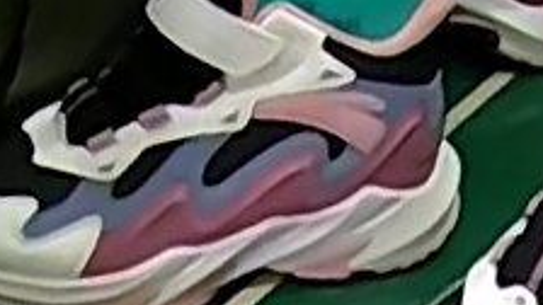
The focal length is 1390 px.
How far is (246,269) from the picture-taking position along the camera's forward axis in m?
0.612

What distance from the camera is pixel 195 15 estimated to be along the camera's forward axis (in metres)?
0.585

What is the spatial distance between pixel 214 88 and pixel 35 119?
0.296ft

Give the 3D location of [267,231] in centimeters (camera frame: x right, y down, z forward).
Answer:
(-0.2, 3.5, 60.7)

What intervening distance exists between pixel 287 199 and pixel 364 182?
0.036 meters

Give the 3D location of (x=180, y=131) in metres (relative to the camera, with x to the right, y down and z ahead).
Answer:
(-0.039, -0.009, 0.598)

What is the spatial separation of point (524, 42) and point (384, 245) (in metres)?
0.197

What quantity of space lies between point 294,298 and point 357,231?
42 mm

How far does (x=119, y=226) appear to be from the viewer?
0.595 m

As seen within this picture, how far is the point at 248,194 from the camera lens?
1.975 feet

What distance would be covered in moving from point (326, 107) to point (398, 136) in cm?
4.0

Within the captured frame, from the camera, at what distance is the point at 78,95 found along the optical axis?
61.6 cm

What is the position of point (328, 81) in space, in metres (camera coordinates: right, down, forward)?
(0.024, -0.031, 0.597)

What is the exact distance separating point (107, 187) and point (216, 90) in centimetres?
6.3

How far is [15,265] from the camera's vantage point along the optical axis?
1.935ft

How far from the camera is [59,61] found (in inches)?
25.27

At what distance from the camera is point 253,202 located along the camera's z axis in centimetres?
60.3

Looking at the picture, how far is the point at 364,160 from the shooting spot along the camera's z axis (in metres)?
0.612
